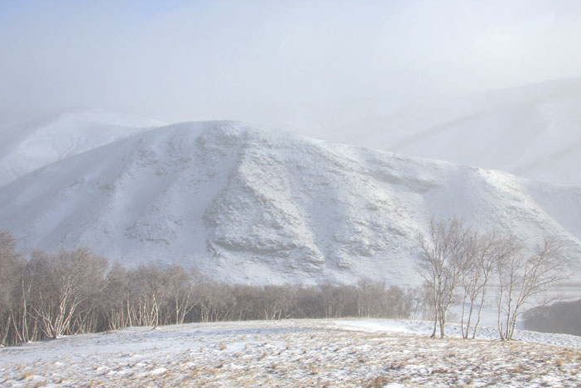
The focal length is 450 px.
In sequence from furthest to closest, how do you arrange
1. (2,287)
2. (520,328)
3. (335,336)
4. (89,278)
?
(520,328)
(89,278)
(2,287)
(335,336)

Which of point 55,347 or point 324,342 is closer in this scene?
point 324,342

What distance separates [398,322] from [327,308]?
116ft

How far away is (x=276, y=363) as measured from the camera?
1329 cm

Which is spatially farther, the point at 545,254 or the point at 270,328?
the point at 270,328

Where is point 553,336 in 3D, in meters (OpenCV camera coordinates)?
(18.65, 10.15, 30.80)

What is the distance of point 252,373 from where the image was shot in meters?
12.1

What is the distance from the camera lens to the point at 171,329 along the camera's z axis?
1296 inches

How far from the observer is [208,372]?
40.7 feet

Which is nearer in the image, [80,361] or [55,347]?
[80,361]

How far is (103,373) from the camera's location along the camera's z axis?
13171 mm

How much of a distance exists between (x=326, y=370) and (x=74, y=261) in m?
32.8

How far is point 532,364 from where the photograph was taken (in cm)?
1117

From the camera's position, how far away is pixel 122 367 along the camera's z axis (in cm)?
1390

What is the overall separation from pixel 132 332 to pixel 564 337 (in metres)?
30.0

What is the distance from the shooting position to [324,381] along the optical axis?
34.8 ft

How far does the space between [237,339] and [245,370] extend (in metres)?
8.36

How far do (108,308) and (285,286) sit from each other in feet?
98.5

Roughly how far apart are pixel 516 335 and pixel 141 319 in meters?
39.4

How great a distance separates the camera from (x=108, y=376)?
12800 millimetres

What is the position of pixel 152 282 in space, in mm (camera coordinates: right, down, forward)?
(-14231, 9305, 47285)

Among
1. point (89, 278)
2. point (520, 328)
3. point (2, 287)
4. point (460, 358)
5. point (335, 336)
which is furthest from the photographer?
point (520, 328)

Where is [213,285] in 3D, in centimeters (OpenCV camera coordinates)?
(-1148, 1404, 6838)
